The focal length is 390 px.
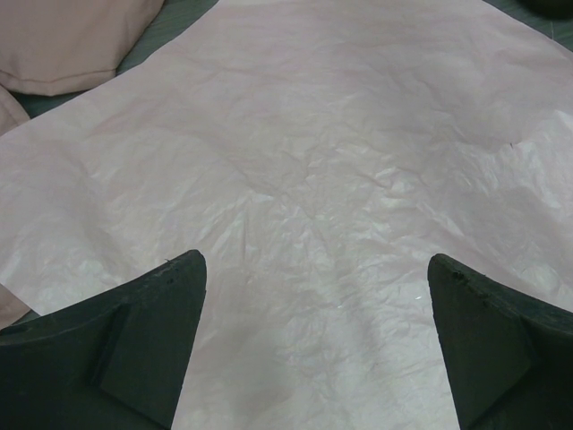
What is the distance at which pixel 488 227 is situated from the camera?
0.336 m

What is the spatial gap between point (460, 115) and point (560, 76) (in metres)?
0.114

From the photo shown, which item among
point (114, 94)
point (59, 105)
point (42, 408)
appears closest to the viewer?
point (42, 408)

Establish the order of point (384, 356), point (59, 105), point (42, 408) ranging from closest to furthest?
1. point (42, 408)
2. point (384, 356)
3. point (59, 105)

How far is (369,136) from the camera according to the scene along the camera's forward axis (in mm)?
375

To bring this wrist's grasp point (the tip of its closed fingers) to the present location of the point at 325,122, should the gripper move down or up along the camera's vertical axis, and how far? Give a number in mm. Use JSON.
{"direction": "up", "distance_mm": 111}

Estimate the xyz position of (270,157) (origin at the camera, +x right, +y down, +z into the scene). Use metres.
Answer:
(-0.014, -0.055, 0.372)

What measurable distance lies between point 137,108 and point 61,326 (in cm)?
34.7

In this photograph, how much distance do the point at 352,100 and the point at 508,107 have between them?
0.157 meters

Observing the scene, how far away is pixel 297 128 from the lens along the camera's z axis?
382 mm

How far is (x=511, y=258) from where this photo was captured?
0.325m

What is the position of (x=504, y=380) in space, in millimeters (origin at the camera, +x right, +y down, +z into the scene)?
(49, 37, 82)

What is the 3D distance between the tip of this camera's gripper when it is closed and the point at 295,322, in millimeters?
182

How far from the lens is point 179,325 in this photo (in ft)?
0.410

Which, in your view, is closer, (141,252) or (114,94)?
(141,252)

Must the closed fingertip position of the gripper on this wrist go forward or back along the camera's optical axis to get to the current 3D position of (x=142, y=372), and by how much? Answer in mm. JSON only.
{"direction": "back", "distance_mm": 49}

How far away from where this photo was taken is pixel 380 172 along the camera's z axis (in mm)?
361

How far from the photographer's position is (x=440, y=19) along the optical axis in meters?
0.423

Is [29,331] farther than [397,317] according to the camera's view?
No

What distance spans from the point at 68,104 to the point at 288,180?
213 millimetres

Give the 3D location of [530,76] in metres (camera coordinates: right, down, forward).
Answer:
(0.255, -0.145, 0.380)

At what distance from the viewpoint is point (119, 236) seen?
0.339m

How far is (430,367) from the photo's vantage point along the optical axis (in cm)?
30.0

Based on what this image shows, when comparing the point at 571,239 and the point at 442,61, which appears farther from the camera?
the point at 442,61

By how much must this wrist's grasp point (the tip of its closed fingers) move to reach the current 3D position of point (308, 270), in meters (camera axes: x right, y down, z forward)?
(0.008, 0.029, 0.183)

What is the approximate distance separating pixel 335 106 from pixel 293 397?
27.1 centimetres

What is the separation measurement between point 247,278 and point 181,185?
104 mm
